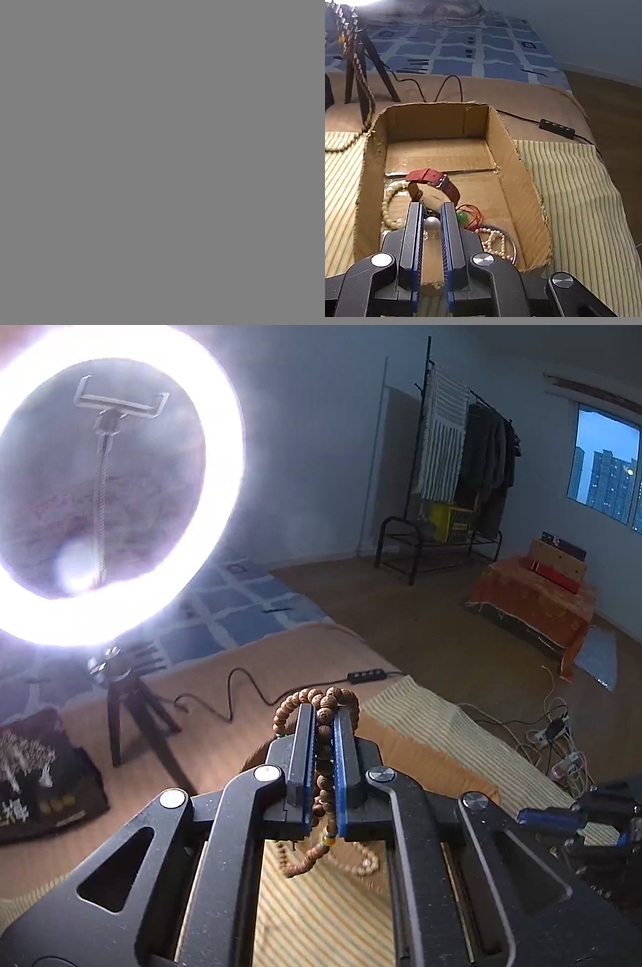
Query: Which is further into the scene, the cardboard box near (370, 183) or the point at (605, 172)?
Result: point at (605, 172)
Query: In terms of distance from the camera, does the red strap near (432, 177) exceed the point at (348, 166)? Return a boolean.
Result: False
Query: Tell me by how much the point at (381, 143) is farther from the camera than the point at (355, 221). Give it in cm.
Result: 13.6
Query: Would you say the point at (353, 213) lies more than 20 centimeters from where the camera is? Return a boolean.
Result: True
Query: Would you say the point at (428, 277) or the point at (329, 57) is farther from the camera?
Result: point at (329, 57)
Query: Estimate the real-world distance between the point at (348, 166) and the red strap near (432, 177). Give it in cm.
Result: 15.8
